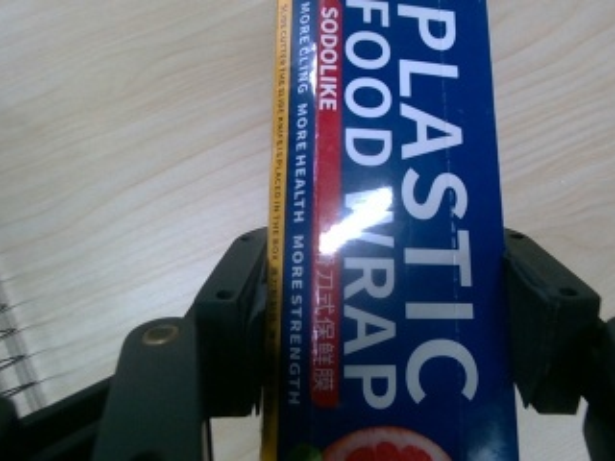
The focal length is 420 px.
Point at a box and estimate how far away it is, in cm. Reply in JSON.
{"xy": [391, 388], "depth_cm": 8.0}
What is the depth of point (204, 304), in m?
0.07
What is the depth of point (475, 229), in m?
0.09
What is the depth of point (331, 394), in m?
0.08
